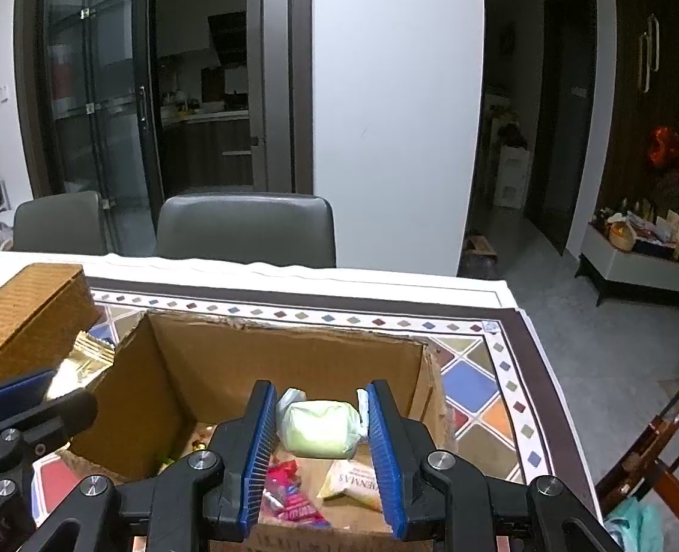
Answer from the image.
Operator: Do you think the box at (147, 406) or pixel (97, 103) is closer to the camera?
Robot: the box at (147, 406)
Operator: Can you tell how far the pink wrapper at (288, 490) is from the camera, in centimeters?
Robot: approx. 26.0 centimeters
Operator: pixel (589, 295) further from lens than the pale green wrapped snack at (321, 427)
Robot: yep
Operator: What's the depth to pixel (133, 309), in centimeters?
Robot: approx. 53.3 centimeters
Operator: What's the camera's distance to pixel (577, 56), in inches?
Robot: approx. 78.1 inches
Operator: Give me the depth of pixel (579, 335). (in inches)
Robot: approx. 63.9 inches
